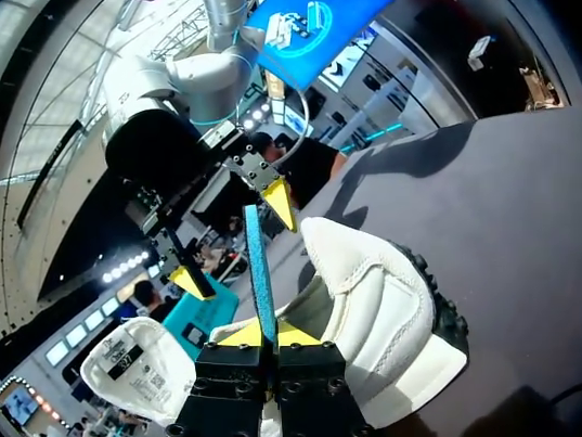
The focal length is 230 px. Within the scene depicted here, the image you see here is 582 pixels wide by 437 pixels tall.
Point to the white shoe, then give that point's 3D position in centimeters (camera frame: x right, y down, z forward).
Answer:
[382,315], at (4.2, 4.3, 9.2)

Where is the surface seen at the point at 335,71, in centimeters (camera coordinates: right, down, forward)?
(85.9, -268.2, 350.2)

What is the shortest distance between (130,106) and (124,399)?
0.708 ft

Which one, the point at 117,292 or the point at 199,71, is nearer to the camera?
the point at 199,71

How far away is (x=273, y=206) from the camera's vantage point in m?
0.163

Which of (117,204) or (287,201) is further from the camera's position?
(117,204)

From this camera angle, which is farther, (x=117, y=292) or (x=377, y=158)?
(x=117, y=292)

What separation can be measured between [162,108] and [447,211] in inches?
10.96

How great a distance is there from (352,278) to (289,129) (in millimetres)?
6349

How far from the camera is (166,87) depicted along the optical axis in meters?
0.198

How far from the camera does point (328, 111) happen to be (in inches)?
182.20

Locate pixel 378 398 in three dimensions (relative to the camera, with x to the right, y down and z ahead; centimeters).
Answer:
(5.0, 9.4, 8.7)

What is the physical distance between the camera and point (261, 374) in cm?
7.1

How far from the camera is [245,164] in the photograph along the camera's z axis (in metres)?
0.175

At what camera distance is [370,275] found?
0.314 ft

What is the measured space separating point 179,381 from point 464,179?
33.9cm

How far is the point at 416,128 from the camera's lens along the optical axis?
176.2 cm

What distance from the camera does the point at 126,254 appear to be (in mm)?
4929
